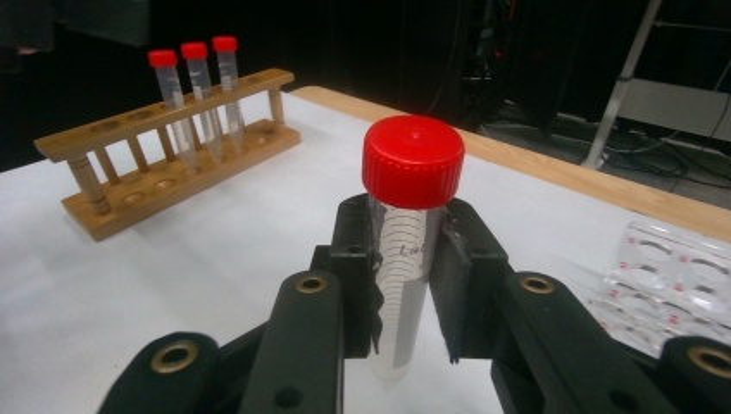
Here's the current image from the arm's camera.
<question>The capped tube located at x=404, y=257 is how far from the camera? Give it in centimeters. Answer in JSON.</question>
<answer>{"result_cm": 7}</answer>
<question>What's the z-distance of pixel x=642, y=287 from the camera? Give it in centimeters. Answer in JSON.</question>
<answer>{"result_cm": 19}</answer>
<question>Pixel x=380, y=383 and pixel x=680, y=133: which is further from the camera? Answer in JSON.</question>
<answer>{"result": "pixel x=680, y=133"}</answer>
<question>Camera distance of pixel x=223, y=194? Give it in centimeters. Answer in JSON.</question>
<answer>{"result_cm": 38}</answer>
<question>Guess how far pixel x=640, y=202 is from the lens. Give it in centimeters. Answer in JSON.</question>
<answer>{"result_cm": 39}</answer>
<question>depth of pixel x=424, y=249
Give it in centimeters. Answer in JSON.</question>
<answer>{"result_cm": 7}</answer>
<question>how far away is pixel x=649, y=126 from the camera in this shot
Give it in centimeters. Answer in JSON.</question>
<answer>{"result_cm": 175}</answer>
<question>Measure how far the capped tube located at x=404, y=257 and pixel x=680, y=133 are from each other. Give it in centimeters. Answer in JSON.</question>
<answer>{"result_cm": 218}</answer>
